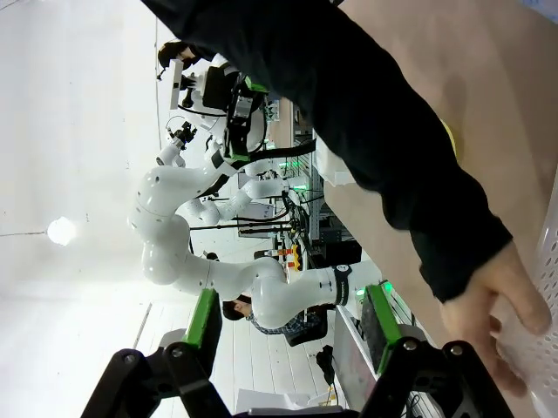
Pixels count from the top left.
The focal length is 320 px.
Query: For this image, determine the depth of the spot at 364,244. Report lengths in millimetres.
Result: 695 millimetres
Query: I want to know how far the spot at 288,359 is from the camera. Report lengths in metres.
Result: 2.931 metres
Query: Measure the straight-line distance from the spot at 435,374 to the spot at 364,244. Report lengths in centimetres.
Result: 62.7 centimetres
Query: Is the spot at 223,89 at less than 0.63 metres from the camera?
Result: Yes
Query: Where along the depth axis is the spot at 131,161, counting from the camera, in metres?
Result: 4.056 metres
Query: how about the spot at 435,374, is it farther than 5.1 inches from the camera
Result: No
